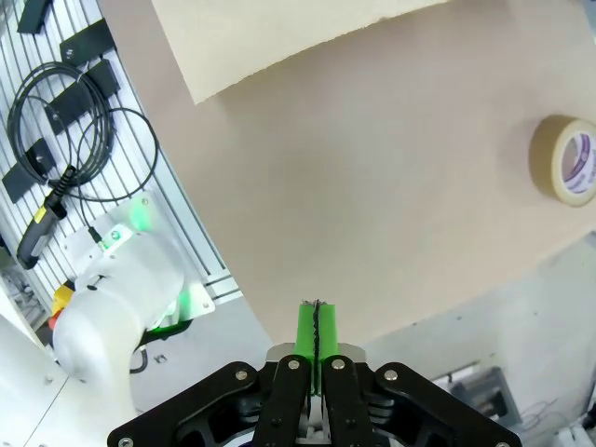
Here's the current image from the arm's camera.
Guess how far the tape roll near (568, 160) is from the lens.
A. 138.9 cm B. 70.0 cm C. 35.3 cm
C

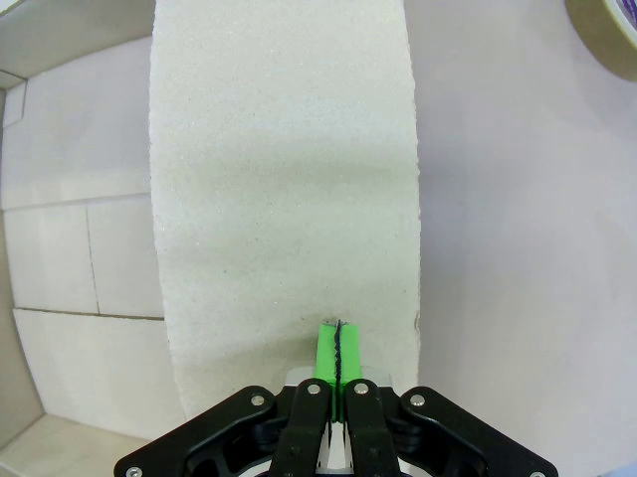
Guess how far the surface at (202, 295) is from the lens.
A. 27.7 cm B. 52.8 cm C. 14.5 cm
C

